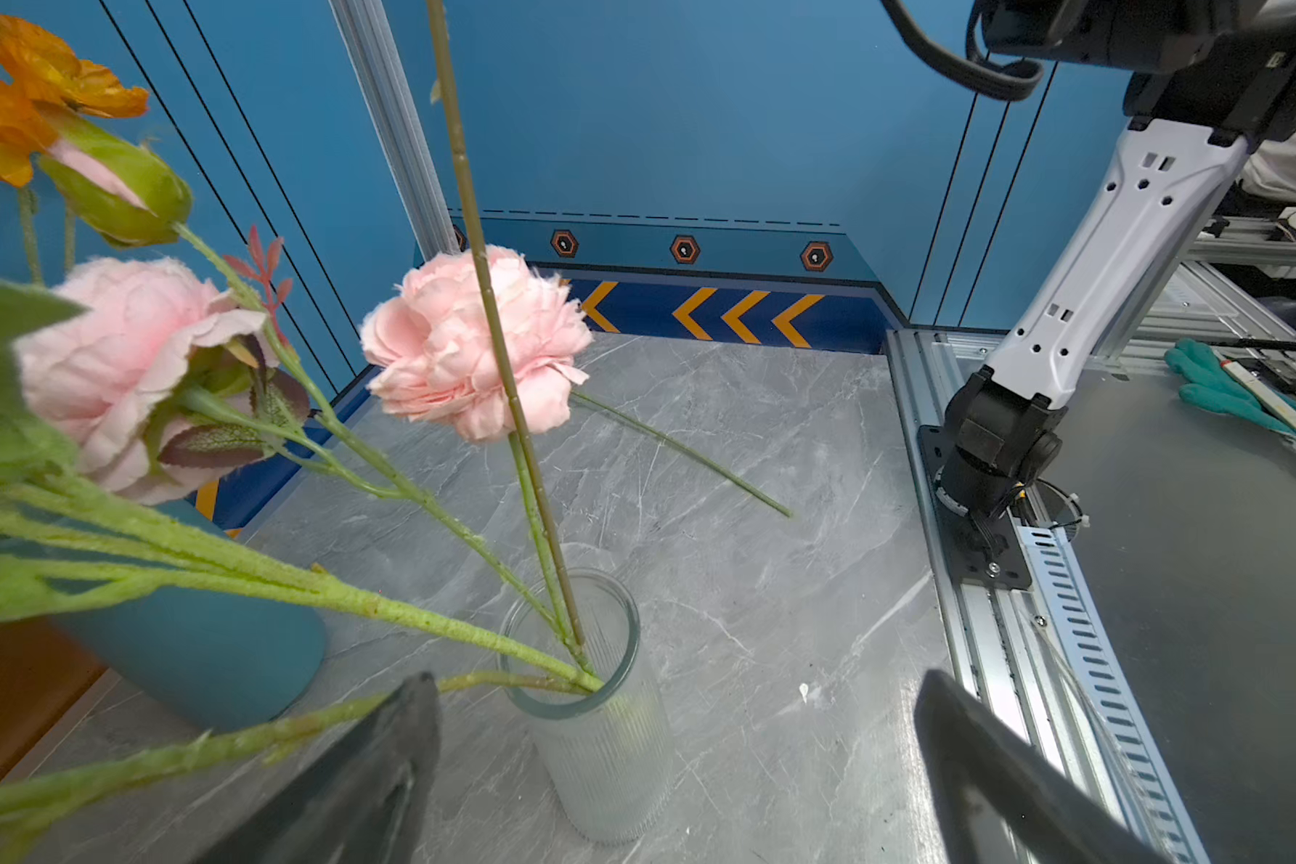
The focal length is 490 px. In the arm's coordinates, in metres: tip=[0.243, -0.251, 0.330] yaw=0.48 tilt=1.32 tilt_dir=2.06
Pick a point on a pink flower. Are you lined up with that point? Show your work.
Pink flower: at (428, 343)
Spot straight below the gripper: below the picture
Offset right in the picture ~ -0.080 m
Offset up in the picture ~ 0.102 m
Picture right, in the arm's axes = (cos(yaw), sin(yaw)) = (cos(0.48), sin(0.48)) = (0.887, 0.462)
Picture up, in the arm's axes = (-sin(yaw), cos(yaw)) = (-0.462, 0.887)
Move = offset right * picture right + offset up * picture up = -0.080 * (0.887, 0.462) + 0.102 * (-0.462, 0.887) = (-0.118, 0.054) m
Target = tip + move = (0.243, -0.251) + (-0.118, 0.054) = (0.125, -0.197) m
Distance to move = sqrt((-0.118)**2 + 0.054**2) = 0.130 m
Lined up (within 0.02 m)? 0.130 >= 0.02, so no
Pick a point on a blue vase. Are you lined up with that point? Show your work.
Blue vase: at (220, 654)
Spot straight below the gripper: below the picture
Offset right in the picture ~ -0.331 m
Offset up in the picture ~ 0.125 m
Picture right, in the arm's axes = (cos(yaw), sin(yaw)) = (cos(0.48), sin(0.48)) = (0.887, 0.462)
Picture up, in the arm's axes = (-sin(yaw), cos(yaw)) = (-0.462, 0.887)
Move = offset right * picture right + offset up * picture up = -0.331 * (0.887, 0.462) + 0.125 * (-0.462, 0.887) = (-0.351, -0.042) m
Target = tip + move = (0.243, -0.251) + (-0.351, -0.042) = (-0.108, -0.293) m
Distance to move = sqrt((-0.351)**2 + (-0.042)**2) = 0.354 m
Lined up (within 0.02 m)? 0.354 >= 0.02, so no
